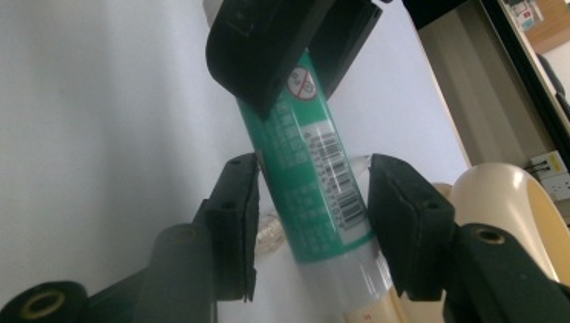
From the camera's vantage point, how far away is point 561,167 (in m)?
1.132

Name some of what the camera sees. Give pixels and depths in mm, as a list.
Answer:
- stick (308, 175): 87 mm

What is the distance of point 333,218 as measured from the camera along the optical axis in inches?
3.41

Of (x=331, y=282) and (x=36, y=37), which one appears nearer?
(x=331, y=282)

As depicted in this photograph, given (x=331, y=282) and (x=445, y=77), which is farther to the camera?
(x=445, y=77)

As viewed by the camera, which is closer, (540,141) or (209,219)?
(209,219)

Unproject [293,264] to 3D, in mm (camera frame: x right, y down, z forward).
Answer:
(4, 52, 171)

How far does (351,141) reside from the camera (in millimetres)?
259

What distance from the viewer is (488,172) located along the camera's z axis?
15.1cm

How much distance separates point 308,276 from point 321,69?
6.2 cm

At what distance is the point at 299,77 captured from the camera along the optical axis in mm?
89

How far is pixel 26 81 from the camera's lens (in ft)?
0.394

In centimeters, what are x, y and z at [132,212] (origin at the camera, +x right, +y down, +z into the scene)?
(-5.8, 1.9, 12.7)

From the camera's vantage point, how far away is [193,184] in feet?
0.492

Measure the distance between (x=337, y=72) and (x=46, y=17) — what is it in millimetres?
122

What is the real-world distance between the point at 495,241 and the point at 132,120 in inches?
5.34

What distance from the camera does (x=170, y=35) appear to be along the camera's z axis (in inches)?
6.87
